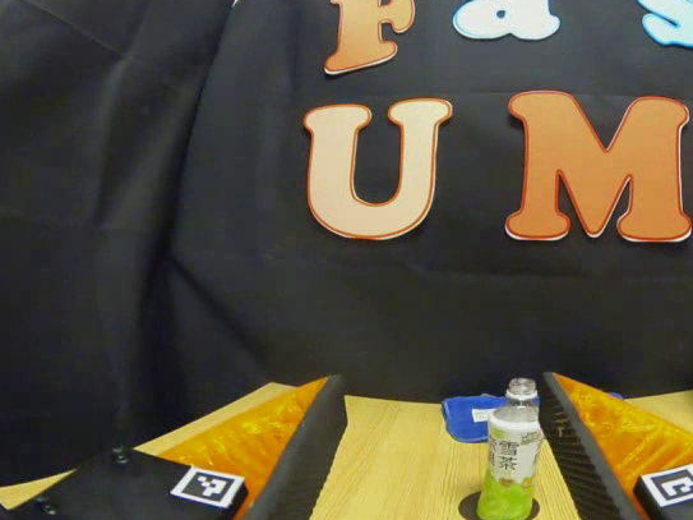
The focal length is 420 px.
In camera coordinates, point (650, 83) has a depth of 56.7 cm.
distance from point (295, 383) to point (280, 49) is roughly 95.3 cm
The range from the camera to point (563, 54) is 65.3 cm.
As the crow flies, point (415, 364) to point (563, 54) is 78.7 cm.
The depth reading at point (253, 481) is 9.2 cm.
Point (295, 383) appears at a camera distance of 87.6 cm.
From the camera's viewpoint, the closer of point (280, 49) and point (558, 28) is point (558, 28).
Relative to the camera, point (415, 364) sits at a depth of 76.8 cm.
